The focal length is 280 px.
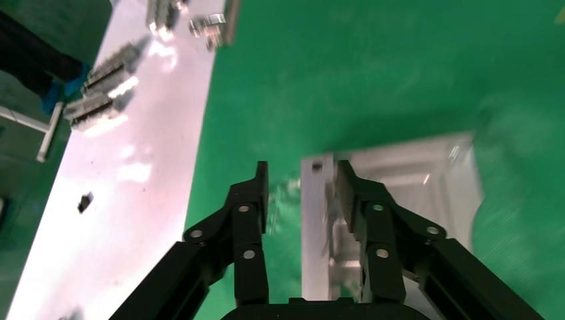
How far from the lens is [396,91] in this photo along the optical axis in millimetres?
250

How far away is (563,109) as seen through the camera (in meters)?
0.196

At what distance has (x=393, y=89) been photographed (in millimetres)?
252
